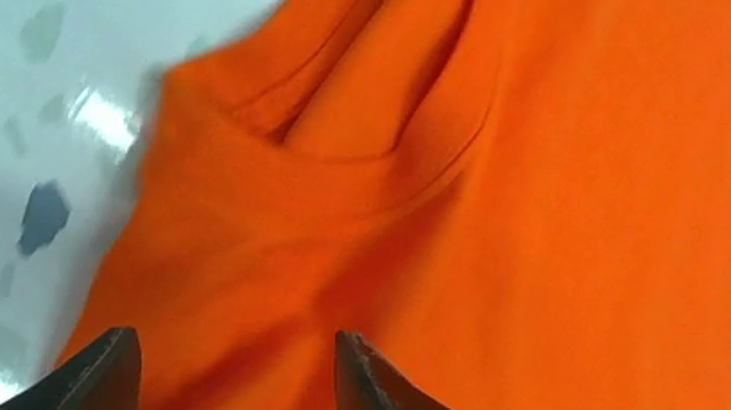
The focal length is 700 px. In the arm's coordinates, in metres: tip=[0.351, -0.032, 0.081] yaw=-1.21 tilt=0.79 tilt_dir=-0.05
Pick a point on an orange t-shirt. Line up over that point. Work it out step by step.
Orange t-shirt: at (541, 170)
Spot straight below the gripper: (161, 286)
Gap right in the image ~ 0.149 m
Gap up in the image ~ 0.032 m
Image right, in the arm's axes = (cos(yaw), sin(yaw)) = (cos(-1.21), sin(-1.21)) = (0.353, -0.936)
Image up, in the arm's axes = (-sin(yaw), cos(yaw)) = (0.936, 0.353)
Move = gap right * image right + gap up * image up = 0.149 * (0.353, -0.936) + 0.032 * (0.936, 0.353) = (0.083, -0.128) m
Target = tip + move = (0.351, -0.032) + (0.083, -0.128) = (0.434, -0.160) m
Distance to move = sqrt(0.083**2 + (-0.128)**2) = 0.153 m
Already lined up (within 0.02 m)? 0.153 >= 0.02, so no
